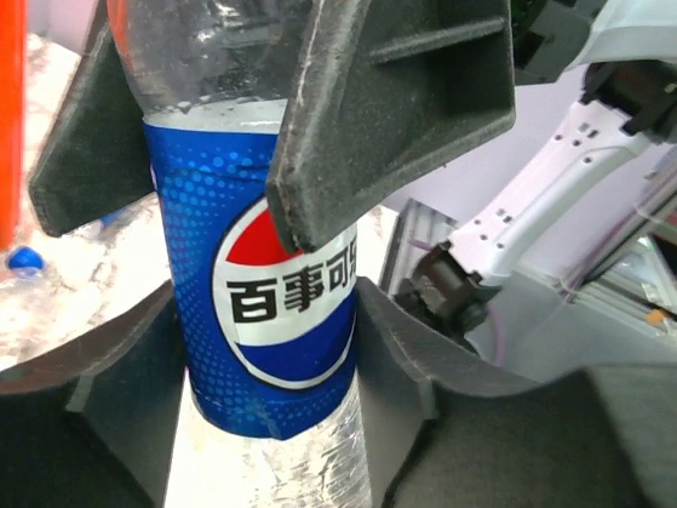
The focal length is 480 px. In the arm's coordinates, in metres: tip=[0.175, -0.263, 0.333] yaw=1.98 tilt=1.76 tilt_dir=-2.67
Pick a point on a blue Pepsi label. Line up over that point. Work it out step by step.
Blue Pepsi label: at (267, 312)
Going straight down, the gripper lands at: (271, 286)
Offset right in the picture: about -0.007 m
Offset up in the picture: about -0.034 m
Picture right, in the arm's axes = (cos(yaw), sin(yaw)) = (cos(1.98), sin(1.98)) = (-0.398, 0.917)
Picture up, in the arm's axes = (-sin(yaw), cos(yaw)) = (-0.917, -0.398)
Move = offset right * picture right + offset up * picture up = -0.007 * (-0.398, 0.917) + (-0.034) * (-0.917, -0.398) = (0.034, 0.007) m
Target = tip + move = (0.175, -0.263) + (0.034, 0.007) = (0.209, -0.256) m
Distance to move = sqrt(0.034^2 + 0.007^2) = 0.035 m
Lined up before the move (within 0.02 m)? 0.035 >= 0.02, so no
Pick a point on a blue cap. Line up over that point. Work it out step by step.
Blue cap: at (24, 257)
Going straight down, the gripper lands at: (271, 286)
Offset right in the picture: about -0.183 m
Offset up in the picture: about 0.234 m
Picture right, in the arm's axes = (cos(yaw), sin(yaw)) = (cos(1.98), sin(1.98)) = (-0.398, 0.917)
Picture up, in the arm's axes = (-sin(yaw), cos(yaw)) = (-0.917, -0.398)
Move = offset right * picture right + offset up * picture up = -0.183 * (-0.398, 0.917) + 0.234 * (-0.917, -0.398) = (-0.142, -0.261) m
Target = tip + move = (0.175, -0.263) + (-0.142, -0.261) = (0.033, -0.524) m
Distance to move = sqrt((-0.142)^2 + (-0.261)^2) = 0.297 m
Lined up before the move (within 0.02 m)? 0.297 >= 0.02, so no
